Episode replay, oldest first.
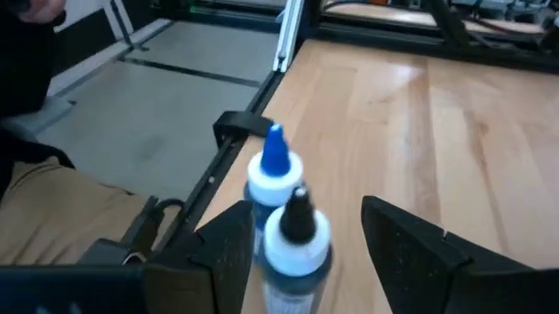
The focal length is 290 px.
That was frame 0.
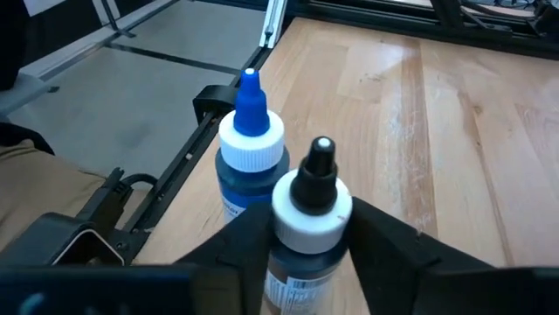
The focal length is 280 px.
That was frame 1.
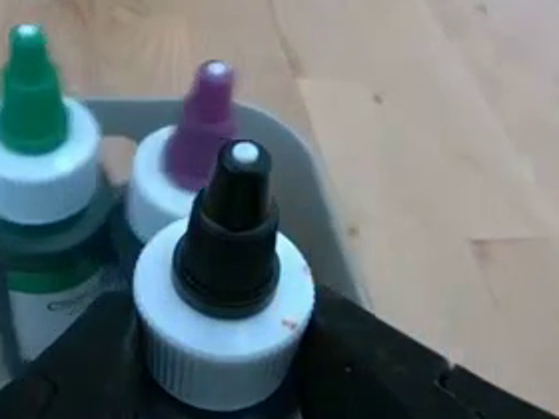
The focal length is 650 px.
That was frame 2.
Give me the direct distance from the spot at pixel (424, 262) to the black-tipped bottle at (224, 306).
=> 0.18 m
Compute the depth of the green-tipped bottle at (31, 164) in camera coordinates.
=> 0.12 m
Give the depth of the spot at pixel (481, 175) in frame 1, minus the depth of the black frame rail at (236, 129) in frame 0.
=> -0.07 m
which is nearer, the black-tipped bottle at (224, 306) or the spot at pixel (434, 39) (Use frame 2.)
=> the black-tipped bottle at (224, 306)
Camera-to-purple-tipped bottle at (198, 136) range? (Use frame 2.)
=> 0.12 m
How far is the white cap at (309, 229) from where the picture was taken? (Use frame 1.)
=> 0.09 m
